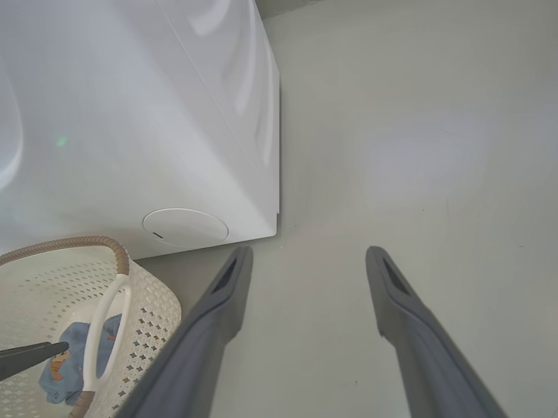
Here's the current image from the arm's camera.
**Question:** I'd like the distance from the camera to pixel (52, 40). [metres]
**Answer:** around 0.181 metres

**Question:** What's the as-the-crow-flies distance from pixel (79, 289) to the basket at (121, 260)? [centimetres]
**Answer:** around 21.2 centimetres

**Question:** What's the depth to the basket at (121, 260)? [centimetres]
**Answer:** around 31.1 centimetres

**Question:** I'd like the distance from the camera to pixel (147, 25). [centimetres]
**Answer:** around 19.6 centimetres

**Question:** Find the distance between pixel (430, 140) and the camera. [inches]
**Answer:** around 17.0 inches

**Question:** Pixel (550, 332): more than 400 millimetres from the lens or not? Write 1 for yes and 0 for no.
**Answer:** 0

